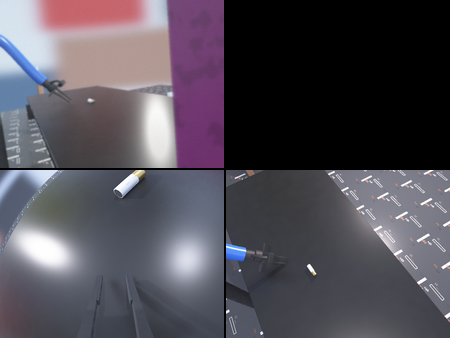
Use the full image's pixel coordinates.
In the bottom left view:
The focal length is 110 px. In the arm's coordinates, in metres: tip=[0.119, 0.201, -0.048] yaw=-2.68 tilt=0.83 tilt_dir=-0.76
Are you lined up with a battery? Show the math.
Battery: at (129, 183)
Spot straight below the gripper: (117, 278)
Gap right in the image ≈ 0.028 m
Gap up in the image ≈ 0.133 m
Image right, in the arm's axes = (cos(yaw), sin(yaw)) = (cos(-2.68), sin(-2.68)) = (-0.895, -0.445)
Image up, in the arm's axes = (-sin(yaw), cos(yaw)) = (0.445, -0.895)
Move = gap right × image right + gap up × image up = 0.028 × (-0.895, -0.445) + 0.133 × (0.445, -0.895) = (0.034, -0.131) m
Goal = tip + move = (0.119, 0.201) + (0.034, -0.131) = (0.153, 0.070) m
Length of the move = √(0.034² + (-0.131)²) = 0.135 m
Lined up (within 0.02 m)? 0.135 ≥ 0.02, so no
